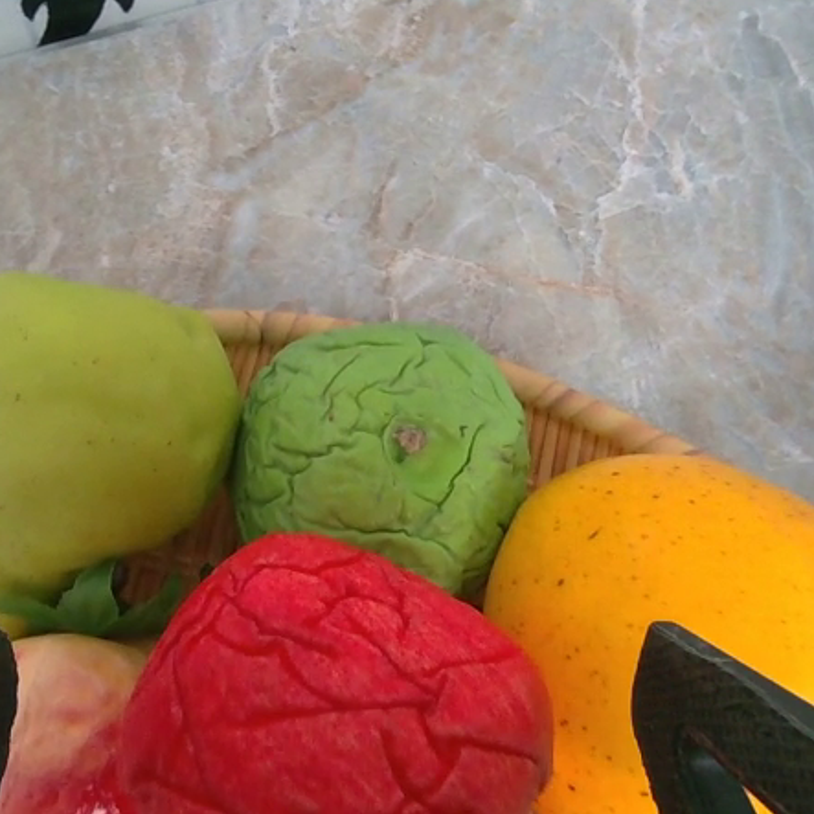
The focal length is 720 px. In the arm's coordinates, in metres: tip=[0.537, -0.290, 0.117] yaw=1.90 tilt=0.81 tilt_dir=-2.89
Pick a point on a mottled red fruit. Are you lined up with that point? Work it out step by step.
Mottled red fruit: pixel (327, 706)
Going straight down, the gripper lands at: (325, 664)
Offset right in the picture ~ 0.000 m
Offset up in the picture ~ -0.005 m
Picture right, in the arm's axes = (cos(yaw), sin(yaw)) = (cos(1.90), sin(1.90)) = (-0.323, 0.946)
Picture up, in the arm's axes = (-sin(yaw), cos(yaw)) = (-0.946, -0.323)
Move = offset right * picture right + offset up * picture up = 0.000 * (-0.323, 0.946) + (-0.005) * (-0.946, -0.323) = (0.005, 0.002) m
New position = tip + move = (0.537, -0.290) + (0.005, 0.002) = (0.542, -0.288) m
Length of the move = sqrt(0.005**2 + 0.002**2) = 0.005 m
Lined up (within 0.02 m)? 0.005 < 0.02, so yes
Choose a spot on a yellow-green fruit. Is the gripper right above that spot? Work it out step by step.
Yellow-green fruit: pixel (79, 405)
Going straight down, the gripper lands at: (325, 664)
Offset right in the picture ~ -0.040 m
Offset up in the picture ~ 0.042 m
Picture right, in the arm's axes = (cos(yaw), sin(yaw)) = (cos(1.90), sin(1.90)) = (-0.323, 0.946)
Picture up, in the arm's axes = (-sin(yaw), cos(yaw)) = (-0.946, -0.323)
Move = offset right * picture right + offset up * picture up = -0.040 * (-0.323, 0.946) + 0.042 * (-0.946, -0.323) = (-0.027, -0.051) m
New position = tip + move = (0.537, -0.290) + (-0.027, -0.051) = (0.510, -0.341) m
Length of the move = sqrt((-0.027)**2 + (-0.051)**2) = 0.058 m
Lined up (within 0.02 m)? 0.058 >= 0.02, so no
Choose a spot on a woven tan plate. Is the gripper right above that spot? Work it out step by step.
Woven tan plate: pixel (577, 430)
Going straight down, the gripper lands at: (325, 664)
Offset right in the picture ~ 0.075 m
Offset up in the picture ~ 0.058 m
Picture right, in the arm's axes = (cos(yaw), sin(yaw)) = (cos(1.90), sin(1.90)) = (-0.323, 0.946)
Picture up, in the arm's axes = (-sin(yaw), cos(yaw)) = (-0.946, -0.323)
Move = offset right * picture right + offset up * picture up = 0.075 * (-0.323, 0.946) + 0.058 * (-0.946, -0.323) = (-0.079, 0.052) m
New position = tip + move = (0.537, -0.290) + (-0.079, 0.052) = (0.458, -0.238) m
Length of the move = sqrt((-0.079)**2 + 0.052**2) = 0.095 m
Lined up (within 0.02 m)? 0.095 >= 0.02, so no
